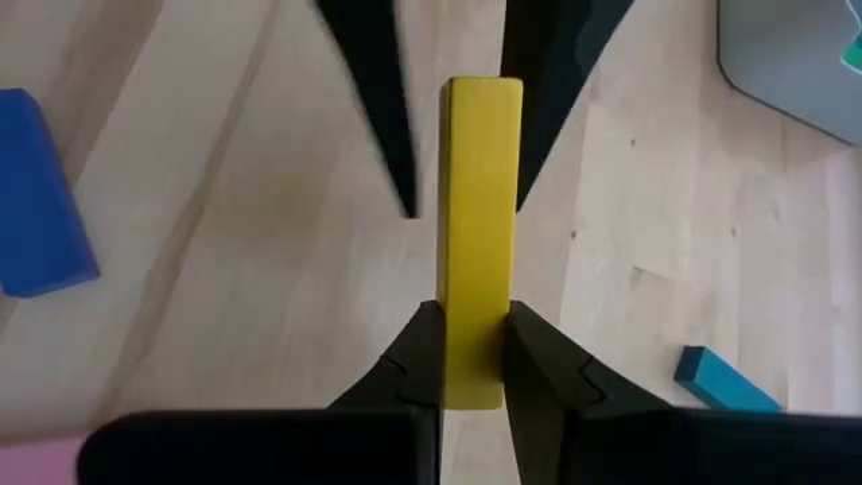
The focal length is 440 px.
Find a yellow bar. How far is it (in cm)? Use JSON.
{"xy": [480, 107], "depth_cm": 8.9}
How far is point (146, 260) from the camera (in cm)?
18.0
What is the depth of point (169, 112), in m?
0.19
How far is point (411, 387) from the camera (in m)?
0.07
